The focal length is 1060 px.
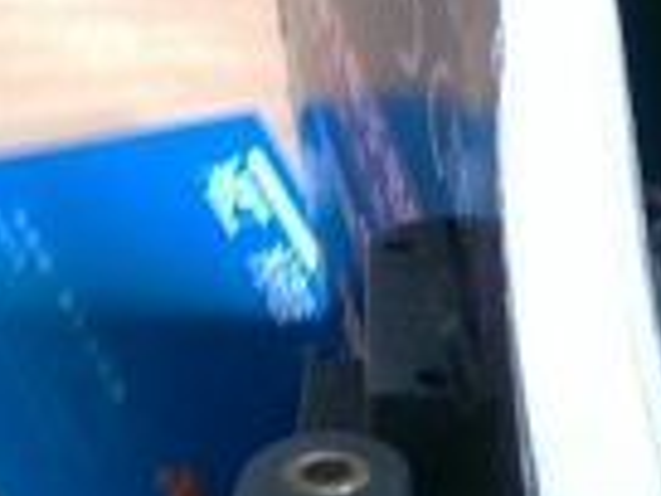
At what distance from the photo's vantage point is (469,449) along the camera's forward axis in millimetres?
81

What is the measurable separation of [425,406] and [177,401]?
0.214m

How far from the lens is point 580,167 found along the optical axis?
7.7cm

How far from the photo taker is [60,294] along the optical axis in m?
0.274

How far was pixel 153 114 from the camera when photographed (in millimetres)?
411

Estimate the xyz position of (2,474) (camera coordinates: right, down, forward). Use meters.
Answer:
(-0.072, 0.050, 0.238)

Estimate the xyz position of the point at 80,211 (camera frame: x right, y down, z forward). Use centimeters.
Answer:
(-6.8, -1.0, 29.3)

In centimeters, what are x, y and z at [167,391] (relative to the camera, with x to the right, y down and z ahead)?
(-4.3, 3.8, 28.6)

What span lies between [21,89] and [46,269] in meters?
0.110

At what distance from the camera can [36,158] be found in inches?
11.36

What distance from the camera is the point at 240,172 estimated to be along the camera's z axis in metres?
0.357

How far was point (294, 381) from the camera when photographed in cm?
32.6

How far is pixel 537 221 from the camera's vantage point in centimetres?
7.4

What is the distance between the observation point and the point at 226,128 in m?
0.363

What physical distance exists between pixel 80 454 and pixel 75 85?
171 millimetres

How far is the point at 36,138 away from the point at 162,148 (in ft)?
0.170
